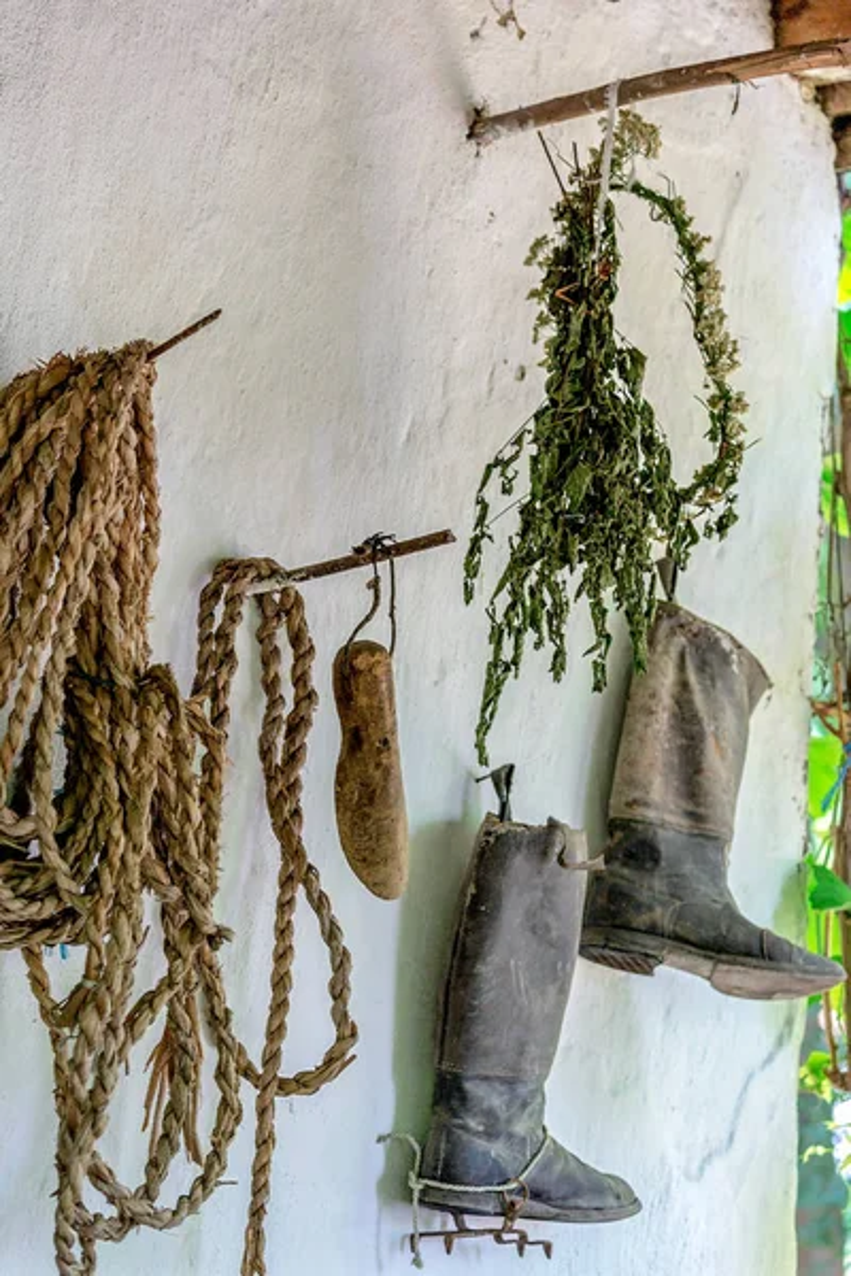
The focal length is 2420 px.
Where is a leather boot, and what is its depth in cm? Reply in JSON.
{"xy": [513, 1038], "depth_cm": 252.5}
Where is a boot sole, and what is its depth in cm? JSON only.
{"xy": [701, 964], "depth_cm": 269.7}
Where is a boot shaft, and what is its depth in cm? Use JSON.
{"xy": [513, 951], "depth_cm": 253.1}
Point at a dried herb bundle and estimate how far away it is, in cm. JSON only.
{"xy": [605, 437], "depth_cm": 238.7}
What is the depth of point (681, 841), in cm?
276.7
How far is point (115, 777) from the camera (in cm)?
204.2
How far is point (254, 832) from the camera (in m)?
2.37
